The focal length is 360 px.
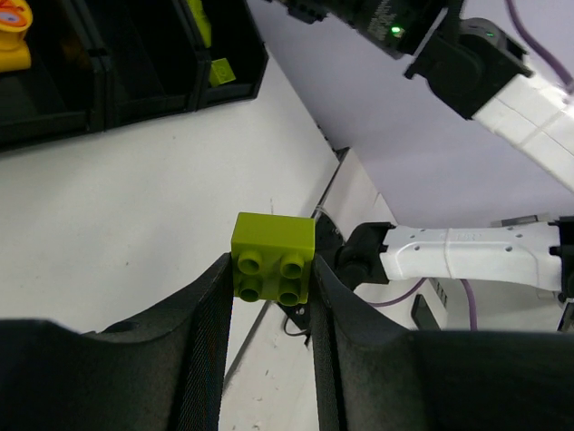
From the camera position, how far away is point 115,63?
40.2 centimetres

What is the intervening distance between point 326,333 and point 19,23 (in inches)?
14.11

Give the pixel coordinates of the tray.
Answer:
(133, 97)

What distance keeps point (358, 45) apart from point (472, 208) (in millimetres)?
409

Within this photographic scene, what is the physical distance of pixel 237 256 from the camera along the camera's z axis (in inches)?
5.22

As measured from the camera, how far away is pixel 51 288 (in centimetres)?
31.8

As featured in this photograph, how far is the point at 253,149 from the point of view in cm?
54.5

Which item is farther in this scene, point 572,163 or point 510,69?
point 572,163

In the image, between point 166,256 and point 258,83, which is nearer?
point 166,256

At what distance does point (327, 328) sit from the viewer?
81 millimetres

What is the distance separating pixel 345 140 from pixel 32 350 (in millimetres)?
740

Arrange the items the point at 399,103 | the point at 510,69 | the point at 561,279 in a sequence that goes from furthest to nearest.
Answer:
1. the point at 399,103
2. the point at 561,279
3. the point at 510,69

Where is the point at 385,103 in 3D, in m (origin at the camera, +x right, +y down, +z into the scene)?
(0.180, -0.204, 0.648)

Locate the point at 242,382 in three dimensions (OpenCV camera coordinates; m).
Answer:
(-0.057, 0.213, 0.450)

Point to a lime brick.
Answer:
[273,258]

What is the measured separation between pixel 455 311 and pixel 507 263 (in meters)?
0.740

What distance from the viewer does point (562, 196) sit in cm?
64.8

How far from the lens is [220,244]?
46.7cm

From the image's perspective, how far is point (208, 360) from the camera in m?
0.097
